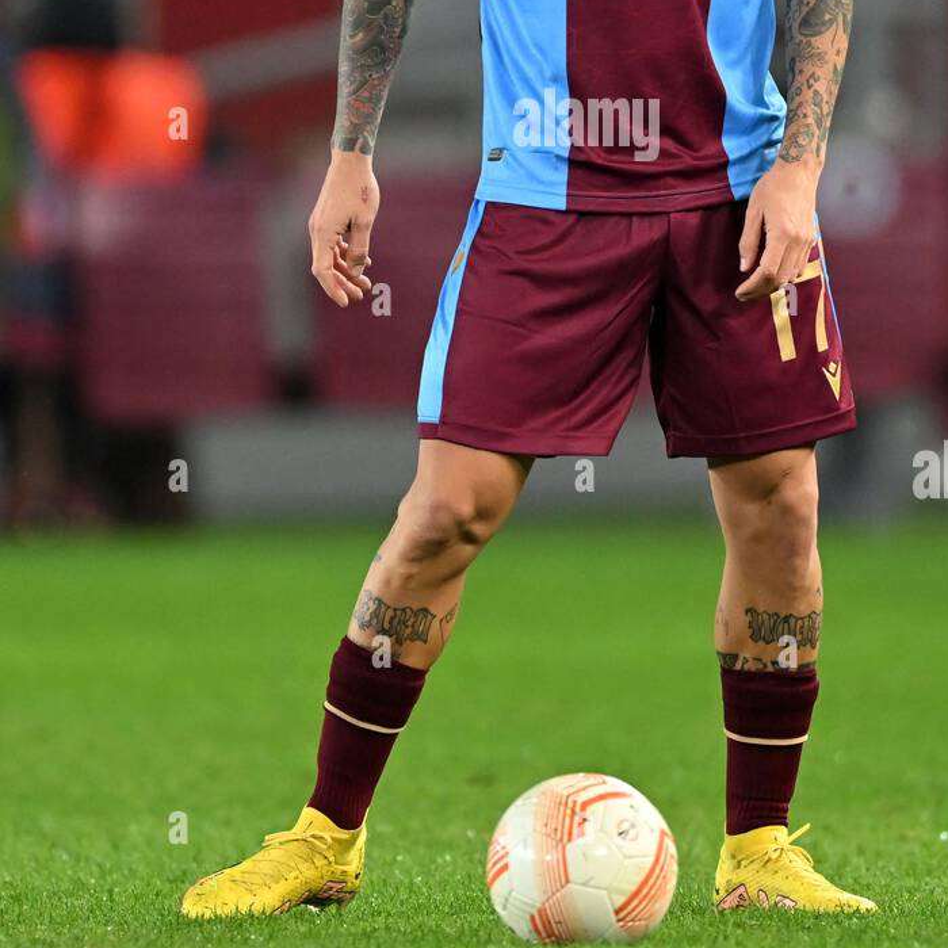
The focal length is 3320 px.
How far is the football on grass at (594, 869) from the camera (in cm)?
473.0
